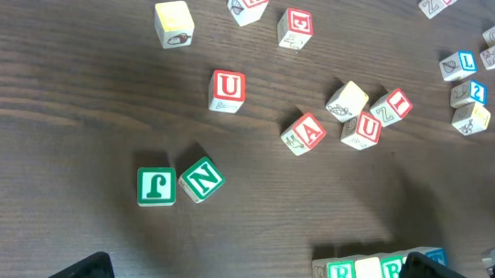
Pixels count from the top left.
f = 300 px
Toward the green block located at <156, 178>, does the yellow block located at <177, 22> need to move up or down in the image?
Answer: down
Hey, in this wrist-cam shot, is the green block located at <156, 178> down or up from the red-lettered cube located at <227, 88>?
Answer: down
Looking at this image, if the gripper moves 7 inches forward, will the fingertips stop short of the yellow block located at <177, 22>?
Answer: Yes
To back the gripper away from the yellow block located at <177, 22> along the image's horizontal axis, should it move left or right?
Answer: right
